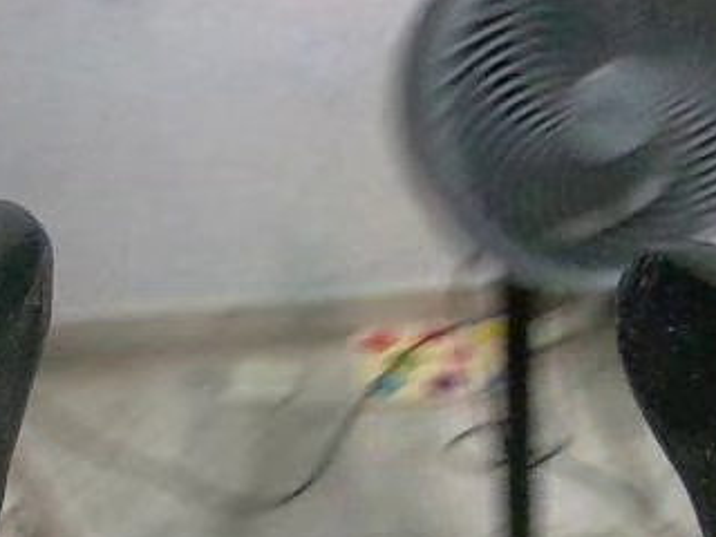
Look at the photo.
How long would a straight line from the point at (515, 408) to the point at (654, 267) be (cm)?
roughly 74.0 centimetres
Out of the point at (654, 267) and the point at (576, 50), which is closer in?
the point at (654, 267)
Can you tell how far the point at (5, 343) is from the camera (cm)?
roughly 8.3 centimetres
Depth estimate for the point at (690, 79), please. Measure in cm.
roughly 62.1 centimetres
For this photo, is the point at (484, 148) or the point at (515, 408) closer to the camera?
the point at (484, 148)
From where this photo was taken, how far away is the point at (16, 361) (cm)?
roughly 8.7 centimetres
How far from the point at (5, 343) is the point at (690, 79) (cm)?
roughly 61.0 centimetres
